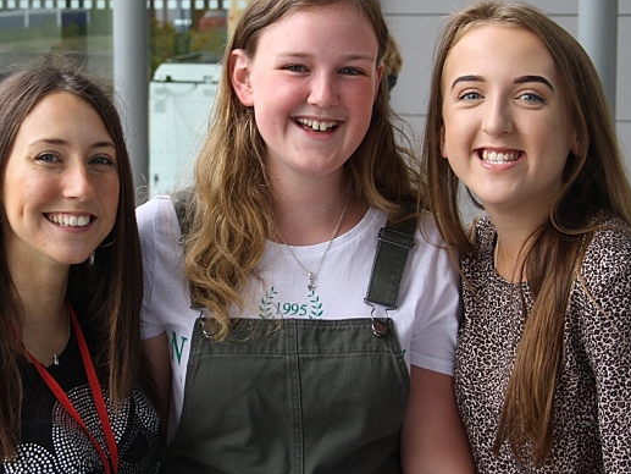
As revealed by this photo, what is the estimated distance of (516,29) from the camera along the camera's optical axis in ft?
7.06

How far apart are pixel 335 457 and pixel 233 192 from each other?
26.5 inches

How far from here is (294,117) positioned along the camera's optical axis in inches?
89.8

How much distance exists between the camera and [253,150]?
2459 mm

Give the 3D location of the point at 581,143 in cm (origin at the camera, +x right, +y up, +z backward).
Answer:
(57, 20, -218)

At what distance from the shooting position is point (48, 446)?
1978 millimetres

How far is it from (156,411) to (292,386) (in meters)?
0.33

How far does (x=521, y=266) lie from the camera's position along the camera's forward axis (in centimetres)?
216

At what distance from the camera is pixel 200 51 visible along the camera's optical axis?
9309 mm

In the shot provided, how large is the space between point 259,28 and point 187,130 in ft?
23.5

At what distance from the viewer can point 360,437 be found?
7.18 feet

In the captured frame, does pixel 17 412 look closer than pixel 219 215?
Yes

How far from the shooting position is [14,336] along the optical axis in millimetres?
2027

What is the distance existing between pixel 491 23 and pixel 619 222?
20.0 inches

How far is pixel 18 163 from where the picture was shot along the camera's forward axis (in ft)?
6.61

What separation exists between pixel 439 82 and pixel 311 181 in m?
0.38

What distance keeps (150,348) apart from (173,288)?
0.48ft

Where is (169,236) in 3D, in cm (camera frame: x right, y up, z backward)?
(-35, 0, -238)

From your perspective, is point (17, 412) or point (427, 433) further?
point (427, 433)

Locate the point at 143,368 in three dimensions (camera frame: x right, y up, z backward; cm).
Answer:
(-39, -30, -226)
